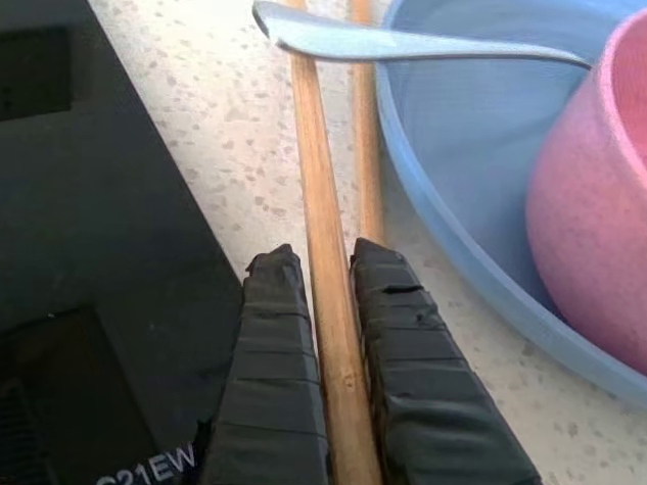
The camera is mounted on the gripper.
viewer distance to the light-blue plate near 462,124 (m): 0.223
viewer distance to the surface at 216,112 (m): 0.200
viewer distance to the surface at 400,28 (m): 0.223
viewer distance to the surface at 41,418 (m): 0.130
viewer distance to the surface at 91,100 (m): 0.185
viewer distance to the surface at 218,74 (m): 0.211
